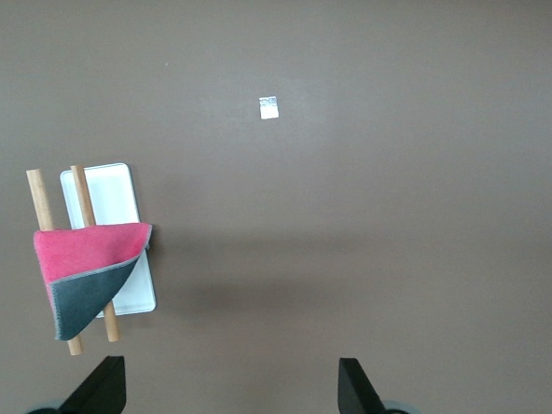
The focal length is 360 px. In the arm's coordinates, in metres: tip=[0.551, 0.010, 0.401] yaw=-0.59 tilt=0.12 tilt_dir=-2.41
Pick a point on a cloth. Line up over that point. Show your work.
Cloth: at (89, 277)
Spot straight below the gripper: (257, 214)
Offset right in the picture ≈ -0.211 m
Offset up in the picture ≈ -0.056 m
Picture right, in the arm's axes = (cos(yaw), sin(yaw)) = (cos(-0.59), sin(-0.59)) = (0.831, -0.556)
Picture up, in the arm's axes = (-sin(yaw), cos(yaw)) = (0.556, 0.831)
Move = offset right × picture right + offset up × picture up = -0.211 × (0.831, -0.556) + (-0.056) × (0.556, 0.831) = (-0.206, 0.071) m
New position = tip + move = (0.551, 0.010) + (-0.206, 0.071) = (0.345, 0.081) m
Distance to move = √((-0.206)² + 0.071²) = 0.218 m
Lined up already (within 0.02 m)? 0.218 ≥ 0.02, so no
